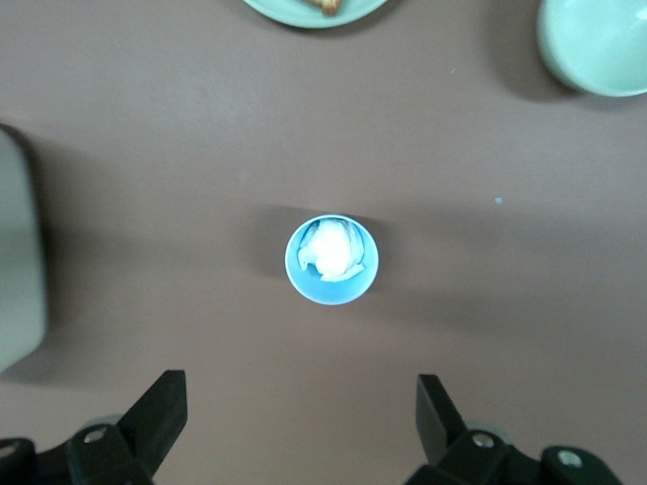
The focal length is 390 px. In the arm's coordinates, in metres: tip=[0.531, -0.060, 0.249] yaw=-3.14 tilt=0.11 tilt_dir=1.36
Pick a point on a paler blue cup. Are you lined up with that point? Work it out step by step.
Paler blue cup: at (319, 292)
Spot straight below the gripper: (320, 271)
Error right in the picture ≈ 0.001 m
Error up in the picture ≈ -0.013 m
Picture right, in the arm's axes = (cos(yaw), sin(yaw)) = (cos(-3.14), sin(-3.14)) = (-1.000, -0.002)
Picture up, in the arm's axes = (-sin(yaw), cos(yaw)) = (0.002, -1.000)
Move = error right * picture right + error up * picture up = 0.001 * (-1.000, -0.002) + (-0.013) * (0.002, -1.000) = (-0.001, 0.013) m
Target = tip + move = (0.531, -0.060) + (-0.001, 0.013) = (0.530, -0.047) m
Distance to move = sqrt((-0.001)^2 + 0.013^2) = 0.013 m
Lined up (within 0.02 m)? 0.013 < 0.02, so yes
